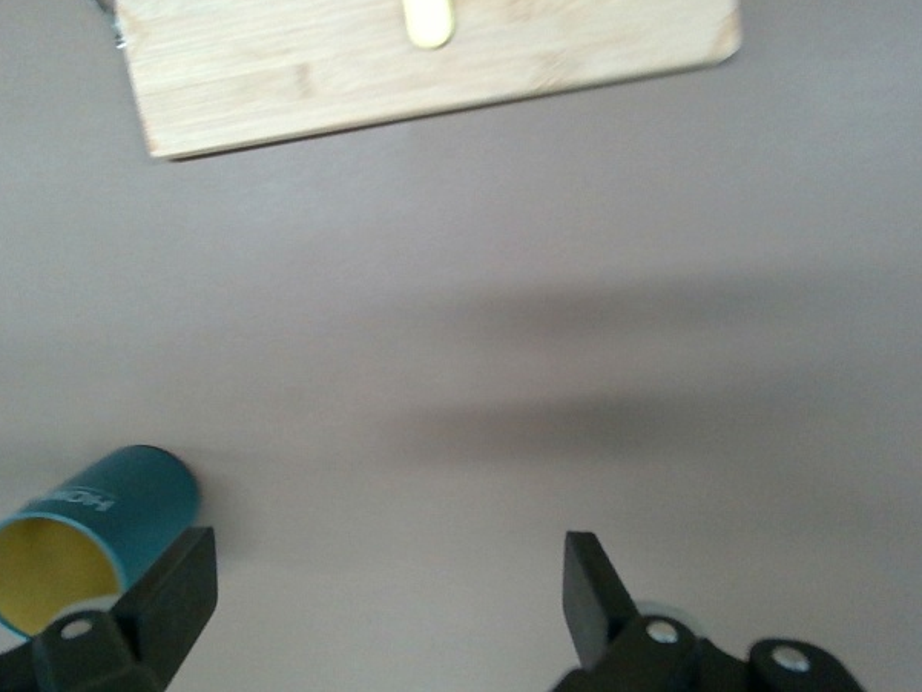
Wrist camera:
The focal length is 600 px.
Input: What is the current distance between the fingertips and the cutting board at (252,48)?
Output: Around 282 mm to the cutting board at (252,48).
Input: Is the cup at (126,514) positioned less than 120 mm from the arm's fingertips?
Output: No.
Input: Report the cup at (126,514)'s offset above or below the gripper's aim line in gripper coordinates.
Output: The up/down move of the end effector in its own frame that lines it up with the cup at (126,514) is 65 mm down.
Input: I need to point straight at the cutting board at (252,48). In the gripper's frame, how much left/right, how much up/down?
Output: The gripper should go 88 mm to the left and 193 mm up.
